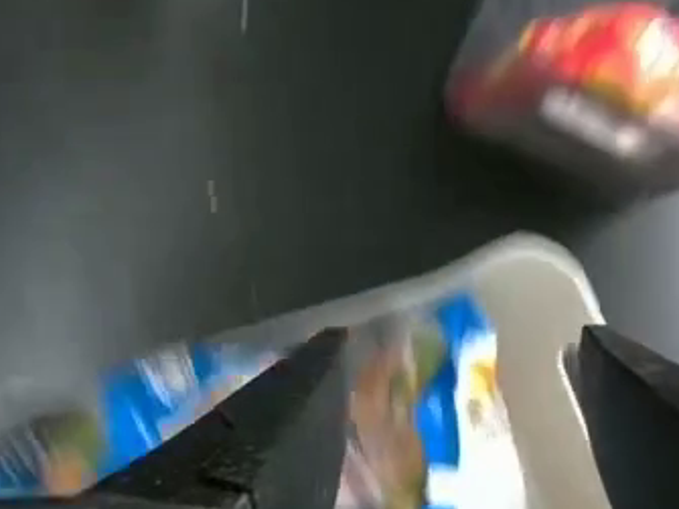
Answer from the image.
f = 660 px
**Does the point at column 122, row 349 sit beyond the 30 inches mark from the camera? Return a boolean.**
false

**Say the depth of the point at column 144, row 380.**
approx. 6.8 inches

**Determine whether the point at column 540, row 372 is positioned farther from the camera than the point at column 317, row 222. Return a boolean.**
false

**please estimate depth for the point at column 11, row 256**
approx. 10.3 inches

**Checking: how far is the point at column 11, row 149 from my camera right now?**
approx. 10.7 inches

**Would the point at column 35, row 179 be more than 20 inches from the camera in this shot? Return a boolean.**
false

